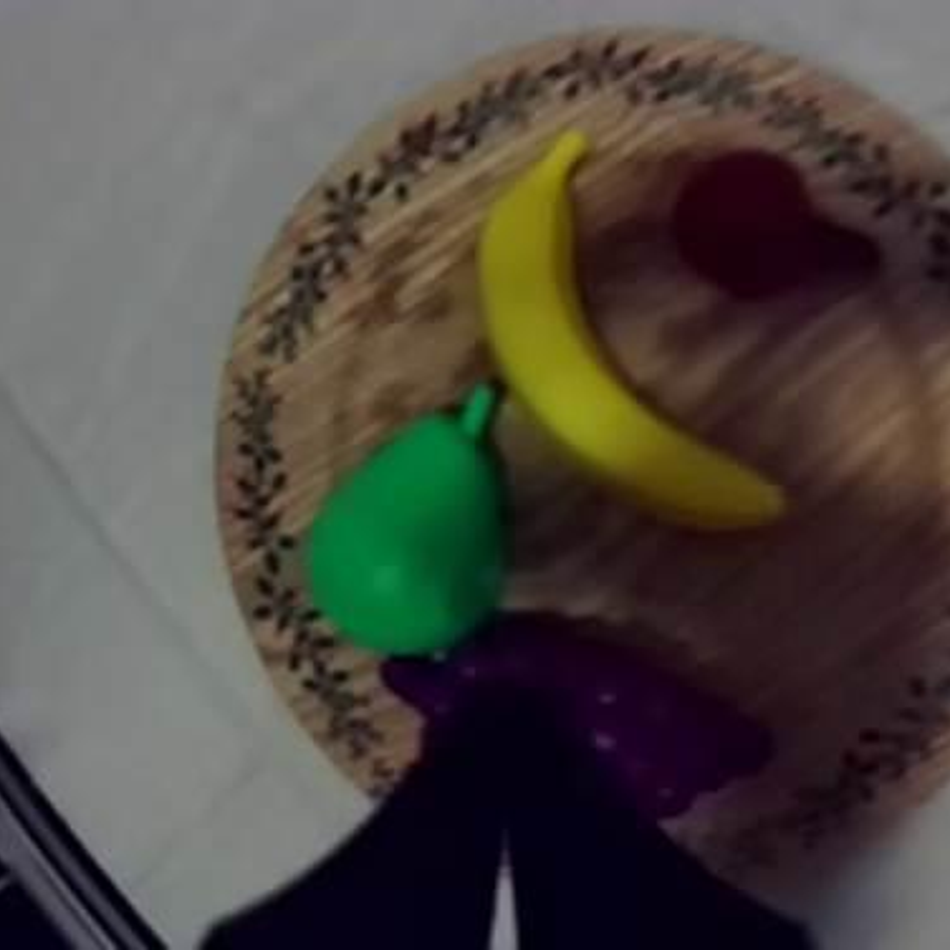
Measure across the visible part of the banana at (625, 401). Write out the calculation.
True size ≈ 12.9 cm
Edge pixels: (508, 191), (694, 526)
Size in the image = √((694 − 508)² + (526 − 191)²) = 383 px
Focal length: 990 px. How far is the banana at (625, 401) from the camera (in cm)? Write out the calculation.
Depth = focal length × true size ÷ size in the image = 990 × 12.9 ÷ 383 = 33.3 cm
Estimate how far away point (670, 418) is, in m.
0.332
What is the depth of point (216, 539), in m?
0.378
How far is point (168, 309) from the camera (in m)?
0.385
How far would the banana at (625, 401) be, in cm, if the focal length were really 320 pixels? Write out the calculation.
Depth = focal length × true size ÷ size in the image = 320 × 12.9 ÷ 383 = 10.8 cm
